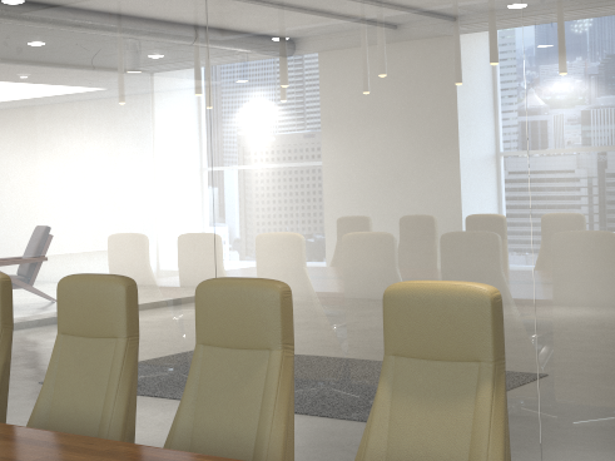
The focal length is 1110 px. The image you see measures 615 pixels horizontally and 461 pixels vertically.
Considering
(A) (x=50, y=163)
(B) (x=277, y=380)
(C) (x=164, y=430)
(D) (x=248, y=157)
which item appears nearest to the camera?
(B) (x=277, y=380)

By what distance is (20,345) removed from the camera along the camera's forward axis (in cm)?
764

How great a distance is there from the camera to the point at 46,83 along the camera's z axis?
7.36 metres

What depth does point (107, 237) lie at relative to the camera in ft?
23.3

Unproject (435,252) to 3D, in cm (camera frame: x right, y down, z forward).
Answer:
(65, 11, 573)

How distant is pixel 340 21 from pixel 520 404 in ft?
7.21

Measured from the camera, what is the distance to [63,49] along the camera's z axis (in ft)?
23.8

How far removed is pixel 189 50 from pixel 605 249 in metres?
2.77

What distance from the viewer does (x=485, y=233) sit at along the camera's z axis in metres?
5.56

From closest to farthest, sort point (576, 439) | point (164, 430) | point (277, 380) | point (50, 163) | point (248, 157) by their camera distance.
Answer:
point (277, 380) < point (576, 439) < point (248, 157) < point (164, 430) < point (50, 163)

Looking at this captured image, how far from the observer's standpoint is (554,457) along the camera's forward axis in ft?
17.8

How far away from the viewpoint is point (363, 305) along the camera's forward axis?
600 centimetres

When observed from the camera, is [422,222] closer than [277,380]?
No

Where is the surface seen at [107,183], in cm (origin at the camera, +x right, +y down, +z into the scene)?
(-129, -30, 708)

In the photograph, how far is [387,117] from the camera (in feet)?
19.2

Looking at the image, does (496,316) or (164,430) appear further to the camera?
(164,430)

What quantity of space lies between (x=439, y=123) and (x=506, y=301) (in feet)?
3.12

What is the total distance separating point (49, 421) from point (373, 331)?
1939 mm

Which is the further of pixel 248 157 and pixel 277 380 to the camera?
pixel 248 157

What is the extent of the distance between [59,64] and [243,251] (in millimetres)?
1953

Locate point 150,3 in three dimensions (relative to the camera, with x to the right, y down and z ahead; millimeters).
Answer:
(-971, -1409, 6780)

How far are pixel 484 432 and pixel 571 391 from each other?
1843 mm

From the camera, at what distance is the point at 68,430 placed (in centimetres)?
462
